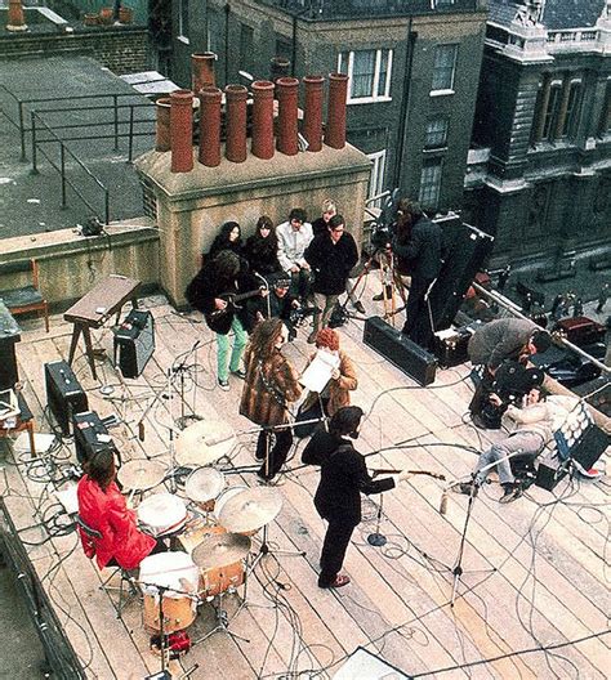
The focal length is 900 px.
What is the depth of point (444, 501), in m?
8.898
